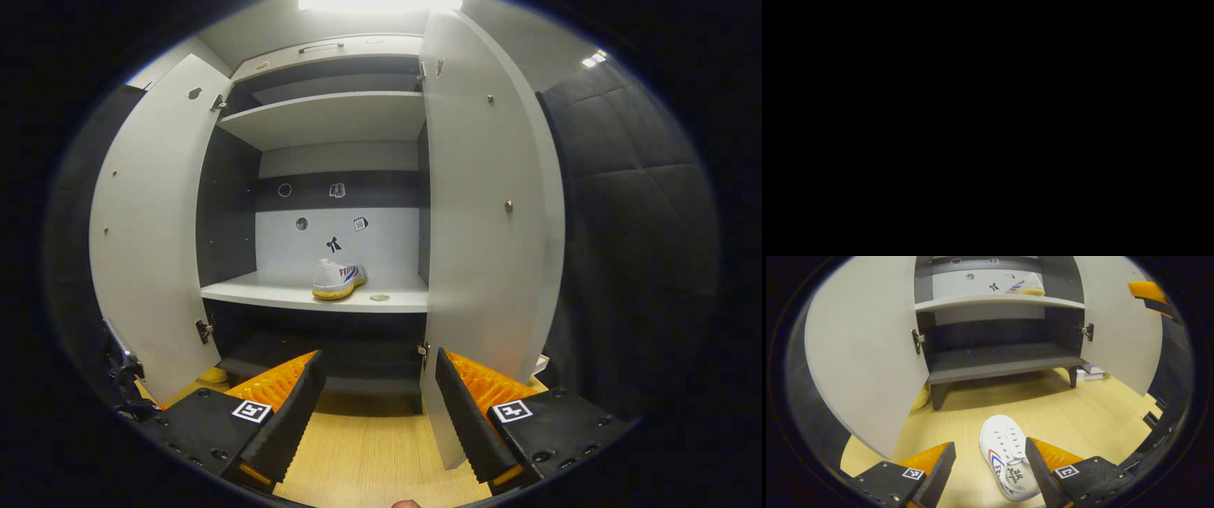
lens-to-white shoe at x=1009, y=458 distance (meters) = 0.195
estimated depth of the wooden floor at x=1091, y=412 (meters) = 0.308
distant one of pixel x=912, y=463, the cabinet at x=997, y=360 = cabinet at x=997, y=360
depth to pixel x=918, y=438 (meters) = 0.268
